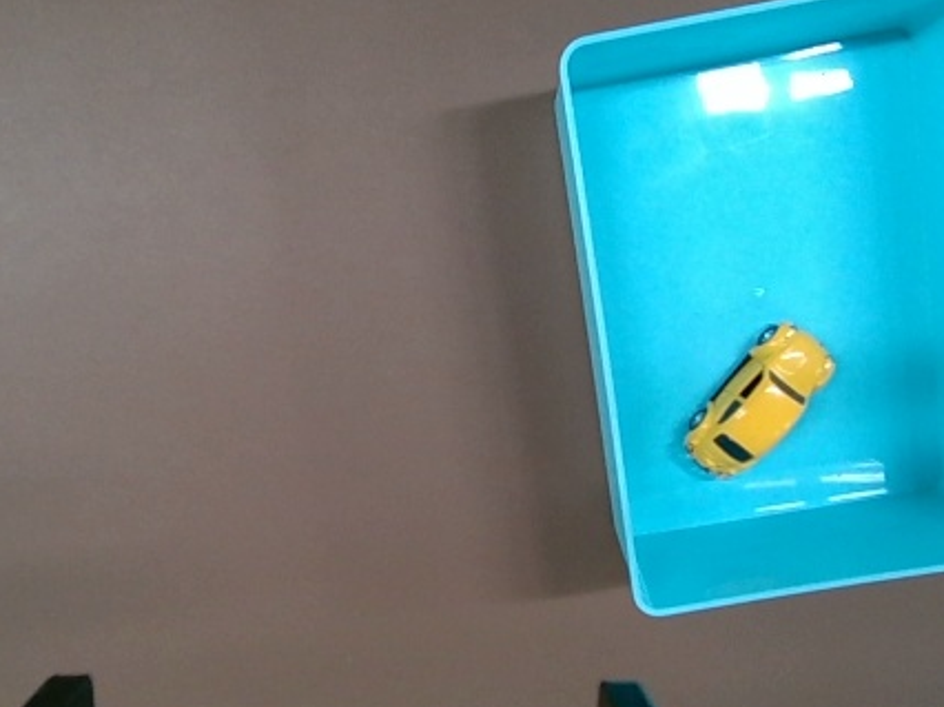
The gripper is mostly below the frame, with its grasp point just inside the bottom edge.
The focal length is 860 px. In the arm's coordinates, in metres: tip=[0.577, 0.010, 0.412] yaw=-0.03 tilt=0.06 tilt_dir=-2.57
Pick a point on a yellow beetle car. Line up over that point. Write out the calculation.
Yellow beetle car: at (756, 406)
Spot straight below the gripper: (421, 384)
Error right in the picture ≈ 0.212 m
Error up in the picture ≈ -0.011 m
Picture right, in the arm's axes = (cos(yaw), sin(yaw)) = (cos(-0.03), sin(-0.03)) = (1.000, -0.030)
Picture up, in the arm's axes = (-sin(yaw), cos(yaw)) = (0.030, 1.000)
Move = error right · picture right + error up · picture up = 0.212 · (1.000, -0.030) + (-0.011) · (0.030, 1.000) = (0.212, -0.017) m
New position = tip + move = (0.577, 0.010) + (0.212, -0.017) = (0.789, -0.007) m
Distance to move = √(0.212² + (-0.017)²) = 0.213 m
Lined up already (within 0.02 m)? 0.213 ≥ 0.02, so no
